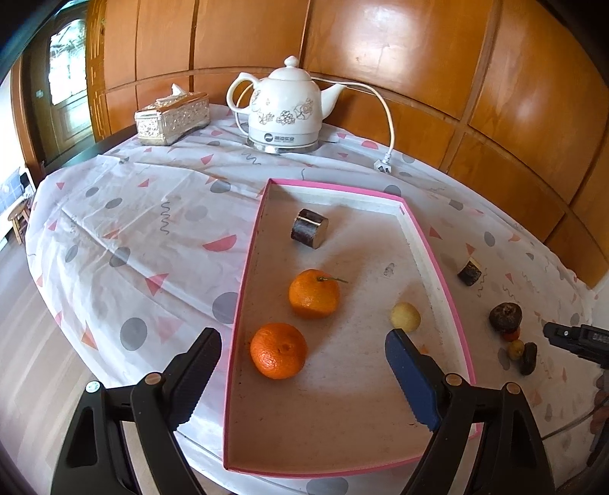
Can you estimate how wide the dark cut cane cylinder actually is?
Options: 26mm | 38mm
38mm

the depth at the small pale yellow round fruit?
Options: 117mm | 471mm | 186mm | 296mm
186mm

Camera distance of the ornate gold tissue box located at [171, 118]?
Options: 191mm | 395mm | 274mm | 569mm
395mm

